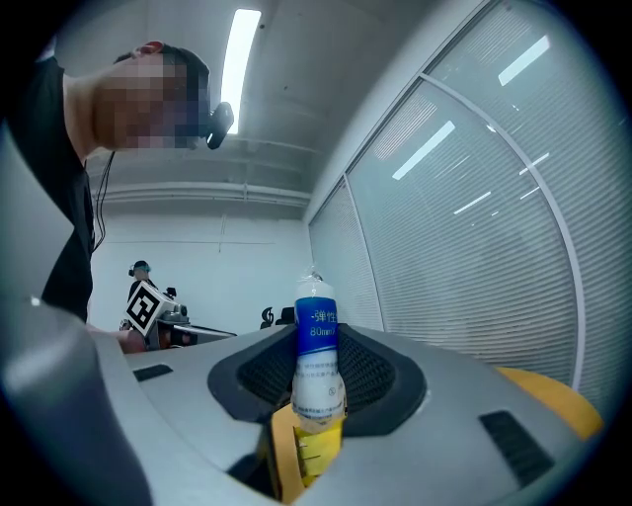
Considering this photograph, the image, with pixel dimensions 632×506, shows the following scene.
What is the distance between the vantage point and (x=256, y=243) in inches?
87.44

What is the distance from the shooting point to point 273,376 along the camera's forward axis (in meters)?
0.07

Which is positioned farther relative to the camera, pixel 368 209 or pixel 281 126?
pixel 281 126

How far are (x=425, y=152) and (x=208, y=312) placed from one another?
8.784ft

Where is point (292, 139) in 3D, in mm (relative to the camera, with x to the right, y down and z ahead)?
(-378, -1788, 2035)

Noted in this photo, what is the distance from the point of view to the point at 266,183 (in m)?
2.45

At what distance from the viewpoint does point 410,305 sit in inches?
31.62

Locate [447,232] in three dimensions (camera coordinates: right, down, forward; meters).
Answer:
(0.666, -0.098, 0.610)

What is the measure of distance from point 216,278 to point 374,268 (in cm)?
199.9

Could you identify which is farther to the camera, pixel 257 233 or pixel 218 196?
pixel 257 233

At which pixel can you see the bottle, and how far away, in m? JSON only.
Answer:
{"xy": [316, 365], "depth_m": 0.091}

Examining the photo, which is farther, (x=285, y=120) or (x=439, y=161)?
(x=285, y=120)

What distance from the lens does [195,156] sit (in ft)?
5.66

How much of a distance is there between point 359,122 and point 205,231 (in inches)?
98.46

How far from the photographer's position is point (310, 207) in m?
2.29

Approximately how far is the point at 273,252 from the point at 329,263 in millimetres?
977

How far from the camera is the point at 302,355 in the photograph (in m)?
0.10

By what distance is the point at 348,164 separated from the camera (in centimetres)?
135.5
